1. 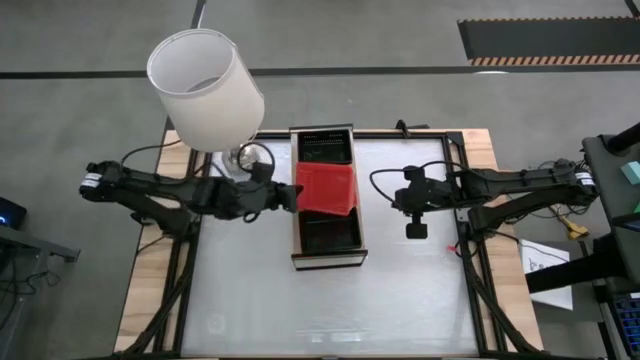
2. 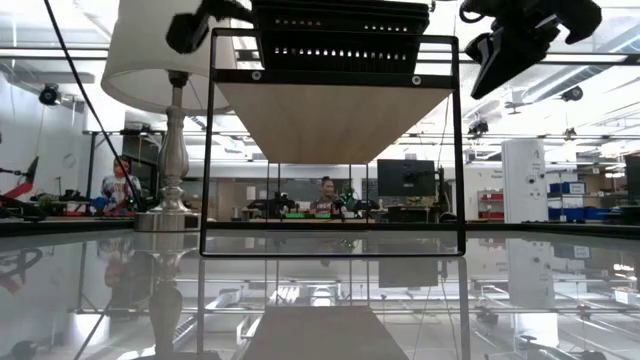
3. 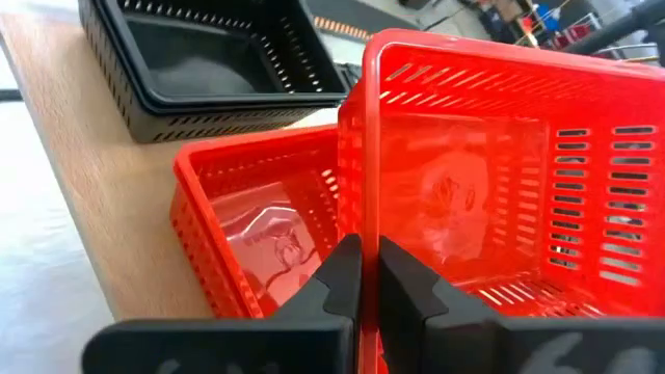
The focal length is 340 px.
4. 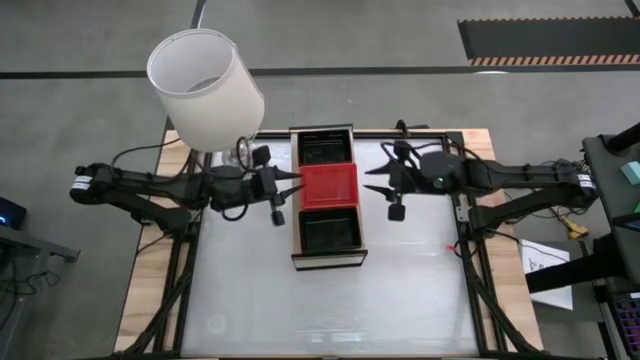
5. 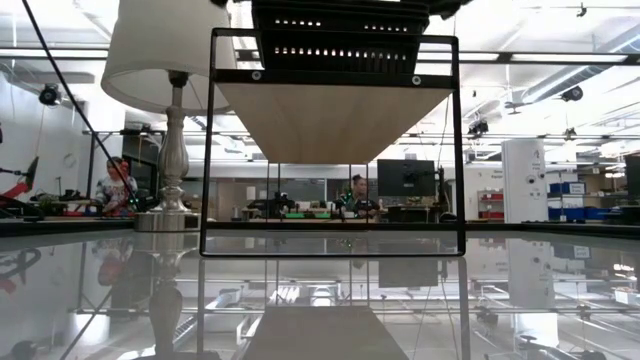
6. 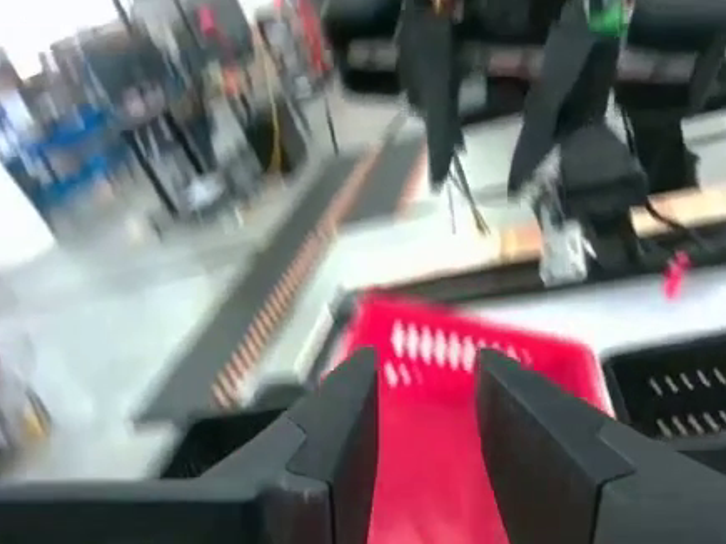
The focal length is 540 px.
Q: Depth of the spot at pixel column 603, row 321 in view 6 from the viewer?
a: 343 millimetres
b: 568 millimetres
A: b
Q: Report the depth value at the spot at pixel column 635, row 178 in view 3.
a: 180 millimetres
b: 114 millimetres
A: a
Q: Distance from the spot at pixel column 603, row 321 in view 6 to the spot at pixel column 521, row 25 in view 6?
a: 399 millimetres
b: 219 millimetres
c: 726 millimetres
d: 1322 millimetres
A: a
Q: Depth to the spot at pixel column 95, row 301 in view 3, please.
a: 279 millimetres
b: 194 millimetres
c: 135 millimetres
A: a
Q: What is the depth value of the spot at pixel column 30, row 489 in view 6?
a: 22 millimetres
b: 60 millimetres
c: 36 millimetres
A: c
